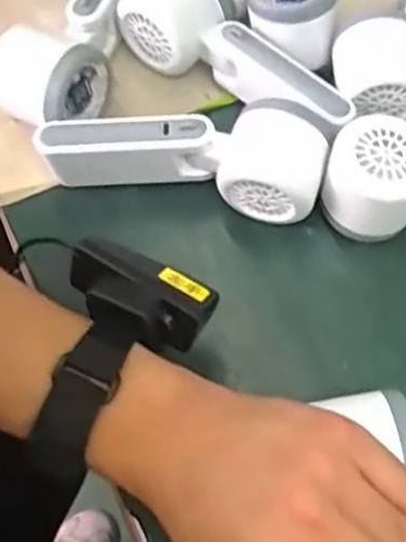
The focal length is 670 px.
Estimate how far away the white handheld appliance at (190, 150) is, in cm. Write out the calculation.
Endpoints: (37, 130), (322, 182)
Physical size ≈ 17.3 cm
Size in pixels = √((322 - 37)² + (182 - 130)²) = 290 px
Depth = focal length · physical size / size in pixels = 670 · 17.3 / 290 = 40.0 cm
